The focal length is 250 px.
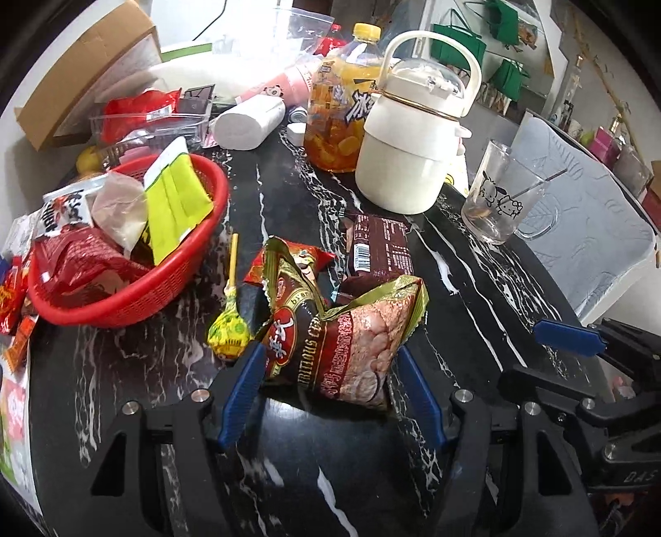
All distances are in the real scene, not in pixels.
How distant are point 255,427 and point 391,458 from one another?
0.079 meters

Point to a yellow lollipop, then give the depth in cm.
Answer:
(230, 331), 12.8 cm

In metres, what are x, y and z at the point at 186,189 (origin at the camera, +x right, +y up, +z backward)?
(-0.095, 0.060, -0.142)

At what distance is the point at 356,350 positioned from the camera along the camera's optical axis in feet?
0.330

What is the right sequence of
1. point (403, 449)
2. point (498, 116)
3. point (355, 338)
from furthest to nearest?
point (498, 116)
point (403, 449)
point (355, 338)

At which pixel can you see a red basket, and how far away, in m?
(124,306), 0.092 m

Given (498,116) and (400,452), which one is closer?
(400,452)

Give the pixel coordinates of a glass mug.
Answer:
[500,203]

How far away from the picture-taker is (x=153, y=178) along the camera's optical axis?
0.529ft

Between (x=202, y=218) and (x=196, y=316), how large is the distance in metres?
0.067

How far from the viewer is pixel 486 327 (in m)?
0.185

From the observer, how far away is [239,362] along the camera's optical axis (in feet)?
0.303

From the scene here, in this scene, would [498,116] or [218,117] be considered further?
[498,116]

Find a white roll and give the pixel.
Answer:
(248, 124)

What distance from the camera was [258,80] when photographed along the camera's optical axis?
1.198ft

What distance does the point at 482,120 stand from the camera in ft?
4.910

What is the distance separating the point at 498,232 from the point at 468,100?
0.504 feet

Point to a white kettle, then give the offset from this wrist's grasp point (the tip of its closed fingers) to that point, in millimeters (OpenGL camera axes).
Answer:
(409,153), offset (72, 147, -67)

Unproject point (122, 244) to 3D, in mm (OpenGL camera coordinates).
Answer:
(-140, 24, -128)

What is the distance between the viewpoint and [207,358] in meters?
0.138

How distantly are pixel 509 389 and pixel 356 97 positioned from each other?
0.284 meters

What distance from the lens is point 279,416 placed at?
0.125 metres

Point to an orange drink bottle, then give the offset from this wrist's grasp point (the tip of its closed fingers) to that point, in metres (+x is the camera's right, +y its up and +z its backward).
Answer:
[339, 116], offset (0.012, 0.214, -0.107)
